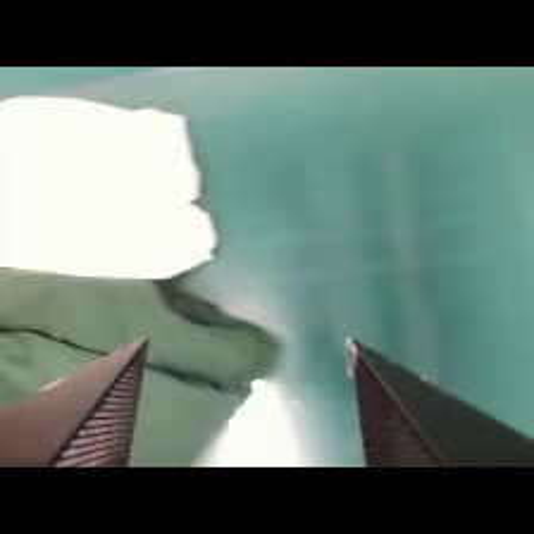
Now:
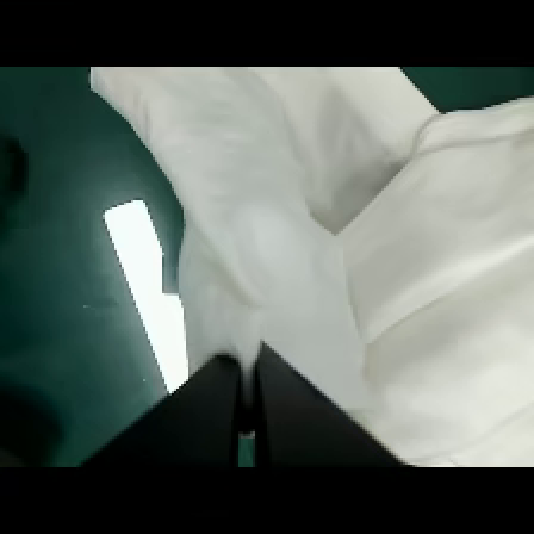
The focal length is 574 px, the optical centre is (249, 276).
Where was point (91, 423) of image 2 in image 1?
out of view
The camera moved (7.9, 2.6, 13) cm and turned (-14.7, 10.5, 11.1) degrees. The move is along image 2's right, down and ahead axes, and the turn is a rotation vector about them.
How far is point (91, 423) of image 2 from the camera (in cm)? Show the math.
Same point in image 1: out of view, so can't triangulate
Depth by eye ≈ 36.1 cm
